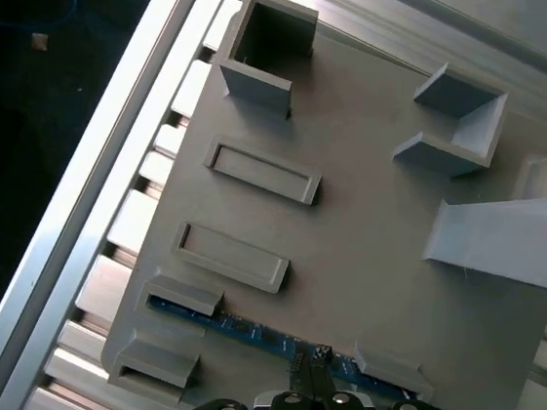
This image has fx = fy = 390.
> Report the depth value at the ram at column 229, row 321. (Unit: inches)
around 7.5 inches
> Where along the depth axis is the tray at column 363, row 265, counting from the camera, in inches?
around 8.0 inches
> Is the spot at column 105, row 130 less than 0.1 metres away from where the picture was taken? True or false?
false
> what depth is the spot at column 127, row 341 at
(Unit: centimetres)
around 20.4 centimetres
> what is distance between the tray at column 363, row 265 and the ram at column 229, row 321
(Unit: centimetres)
around 7.5 centimetres
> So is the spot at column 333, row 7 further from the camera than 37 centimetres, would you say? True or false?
false
